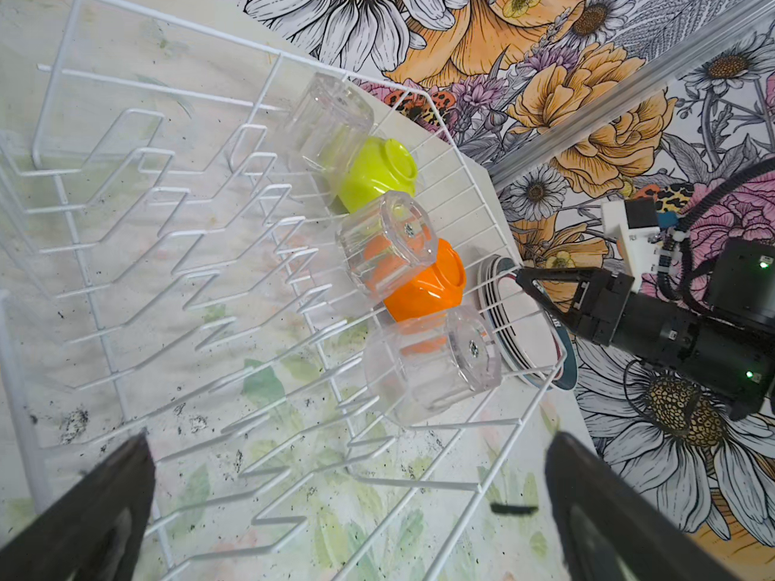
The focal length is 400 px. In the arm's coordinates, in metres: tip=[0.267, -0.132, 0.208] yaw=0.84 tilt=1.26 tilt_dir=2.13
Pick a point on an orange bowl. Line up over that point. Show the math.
Orange bowl: pixel (432, 293)
Spot straight below the gripper: (99, 533)
Offset right in the picture ≈ 0.213 m
Offset up in the picture ≈ 0.185 m
Picture right, in the arm's axes = (cos(yaw), sin(yaw)) = (cos(0.84), sin(0.84)) = (0.667, 0.745)
Picture up, in the arm's axes = (-sin(yaw), cos(yaw)) = (-0.745, 0.667)
Move = offset right × picture right + offset up × picture up = 0.213 × (0.667, 0.745) + 0.185 × (-0.745, 0.667) = (0.004, 0.282) m
New position = tip + move = (0.267, -0.132) + (0.004, 0.282) = (0.271, 0.150) m
Distance to move = √(0.004² + 0.282²) = 0.282 m
Lined up before moving (within 0.02 m)? 0.282 ≥ 0.02, so no
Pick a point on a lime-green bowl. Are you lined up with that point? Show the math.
Lime-green bowl: pixel (384, 169)
Spot straight below the gripper: (99, 533)
Offset right in the picture ≈ 0.154 m
Offset up in the picture ≈ 0.305 m
Picture right, in the arm's axes = (cos(yaw), sin(yaw)) = (cos(0.84), sin(0.84)) = (0.667, 0.745)
Picture up, in the arm's axes = (-sin(yaw), cos(yaw)) = (-0.745, 0.667)
Move = offset right × picture right + offset up × picture up = 0.154 × (0.667, 0.745) + 0.305 × (-0.745, 0.667) = (-0.125, 0.318) m
New position = tip + move = (0.267, -0.132) + (-0.125, 0.318) = (0.142, 0.186) m
Distance to move = √((-0.125)² + 0.318²) = 0.342 m
Lined up (within 0.02 m)? 0.342 ≥ 0.02, so no
